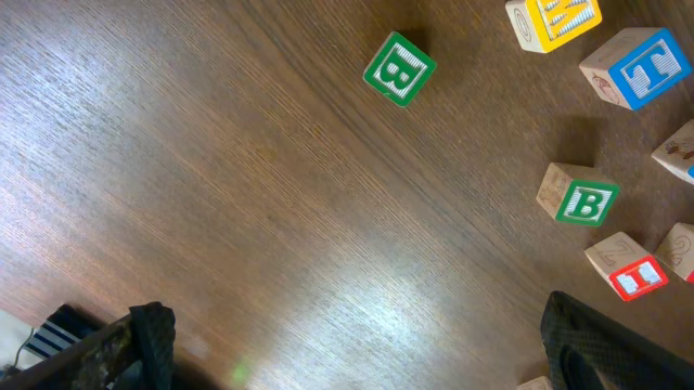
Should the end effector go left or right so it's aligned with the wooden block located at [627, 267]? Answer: Right
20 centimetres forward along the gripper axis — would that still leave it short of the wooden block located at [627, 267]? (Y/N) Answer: N
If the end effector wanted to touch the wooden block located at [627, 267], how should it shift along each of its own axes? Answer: Right: 19.0 centimetres, then down: 7.5 centimetres, then forward: 12.0 centimetres
